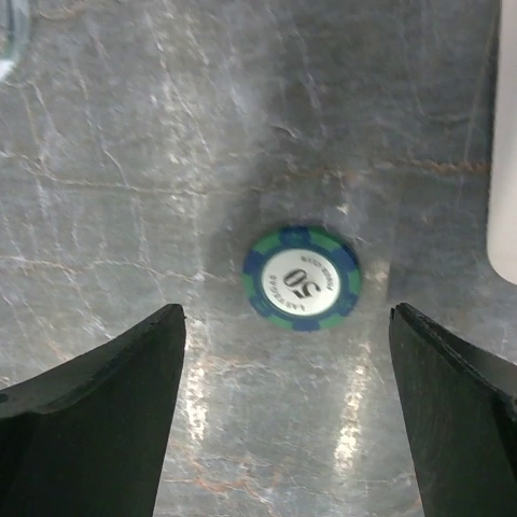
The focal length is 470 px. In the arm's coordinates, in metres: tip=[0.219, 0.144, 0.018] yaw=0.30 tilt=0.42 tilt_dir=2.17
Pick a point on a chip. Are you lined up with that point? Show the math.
Chip: at (302, 271)
Going straight down, the gripper lands at: (291, 294)
Offset right in the image: about 0.004 m
Offset up in the image: about 0.009 m
Image right, in the arm's axes = (cos(yaw), sin(yaw)) = (cos(0.30), sin(0.30)) = (0.955, 0.296)
Image up, in the arm's axes = (-sin(yaw), cos(yaw)) = (-0.296, 0.955)
Move = offset right * image right + offset up * image up = 0.004 * (0.955, 0.296) + 0.009 * (-0.296, 0.955) = (0.001, 0.010) m
Goal = tip + move = (0.219, 0.144) + (0.001, 0.010) = (0.220, 0.154) m
Length of the move = sqrt(0.001^2 + 0.010^2) = 0.010 m
Lined up (within 0.02 m)? 0.010 < 0.02, so yes
